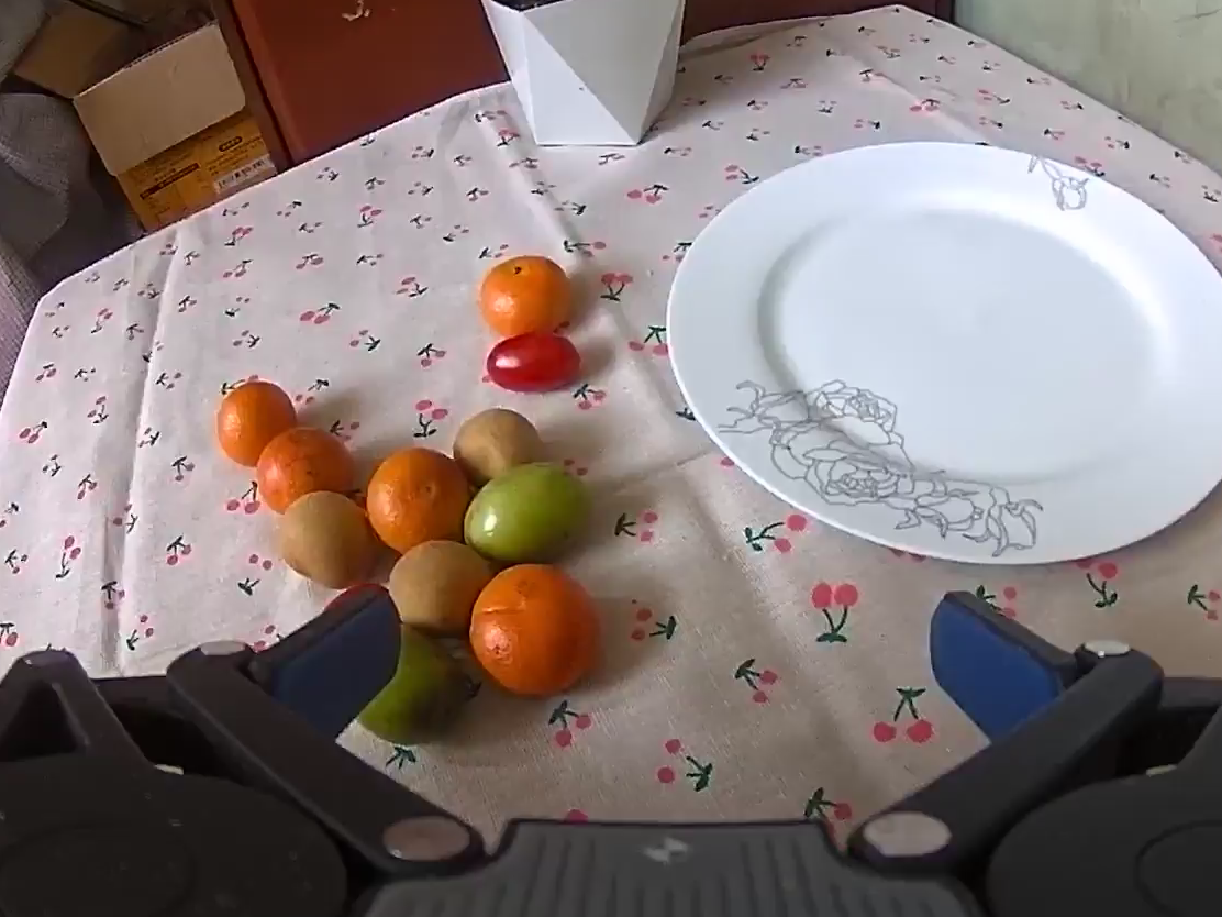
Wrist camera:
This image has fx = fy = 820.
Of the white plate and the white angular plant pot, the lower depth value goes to the white plate.
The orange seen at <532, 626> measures 3.2 centimetres across.
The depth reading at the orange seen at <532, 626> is 18.9 centimetres.
